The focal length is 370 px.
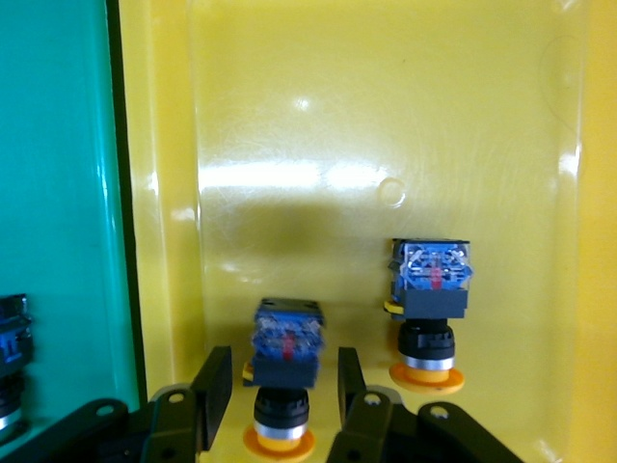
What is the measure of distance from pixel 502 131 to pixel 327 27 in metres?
0.113

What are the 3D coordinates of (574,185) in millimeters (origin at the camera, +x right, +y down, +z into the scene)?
(151, -27, 212)

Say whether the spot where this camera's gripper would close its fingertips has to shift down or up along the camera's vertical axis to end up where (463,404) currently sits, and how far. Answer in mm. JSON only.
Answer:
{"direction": "down", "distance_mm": 44}

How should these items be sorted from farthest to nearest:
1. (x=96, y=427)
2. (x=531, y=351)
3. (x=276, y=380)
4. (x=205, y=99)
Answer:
1. (x=531, y=351)
2. (x=205, y=99)
3. (x=276, y=380)
4. (x=96, y=427)

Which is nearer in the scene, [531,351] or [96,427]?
[96,427]

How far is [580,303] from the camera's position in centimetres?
21.5

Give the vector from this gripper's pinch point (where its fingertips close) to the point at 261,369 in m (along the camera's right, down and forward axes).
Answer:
(-0.013, 0.006, 0.014)

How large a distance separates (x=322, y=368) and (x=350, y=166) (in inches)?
4.65

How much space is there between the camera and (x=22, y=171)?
20.1 centimetres

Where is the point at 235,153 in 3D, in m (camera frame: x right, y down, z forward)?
(-0.041, -0.043, 0.203)

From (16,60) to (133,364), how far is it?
17.1 cm

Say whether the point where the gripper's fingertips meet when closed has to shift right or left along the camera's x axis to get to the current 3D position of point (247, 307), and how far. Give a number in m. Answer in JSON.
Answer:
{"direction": "left", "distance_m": 0.025}

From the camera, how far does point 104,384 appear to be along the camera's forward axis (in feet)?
0.697

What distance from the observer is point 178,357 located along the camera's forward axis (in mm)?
192

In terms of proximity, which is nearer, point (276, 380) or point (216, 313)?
point (276, 380)

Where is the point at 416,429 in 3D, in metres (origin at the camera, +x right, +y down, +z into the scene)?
(0.031, 0.057, 0.107)

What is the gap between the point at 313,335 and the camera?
0.593 feet

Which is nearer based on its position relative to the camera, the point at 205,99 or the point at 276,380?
the point at 276,380

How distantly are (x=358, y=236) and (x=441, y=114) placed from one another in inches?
3.22

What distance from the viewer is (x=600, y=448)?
0.693 ft

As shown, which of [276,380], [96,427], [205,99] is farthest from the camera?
[205,99]

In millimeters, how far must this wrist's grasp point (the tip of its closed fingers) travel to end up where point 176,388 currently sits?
53

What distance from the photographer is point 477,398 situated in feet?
0.732

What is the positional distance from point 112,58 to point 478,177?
0.657 ft

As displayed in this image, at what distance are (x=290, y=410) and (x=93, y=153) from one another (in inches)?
6.74

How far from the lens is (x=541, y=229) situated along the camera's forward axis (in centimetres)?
21.4

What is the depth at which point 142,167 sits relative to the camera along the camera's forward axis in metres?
0.176
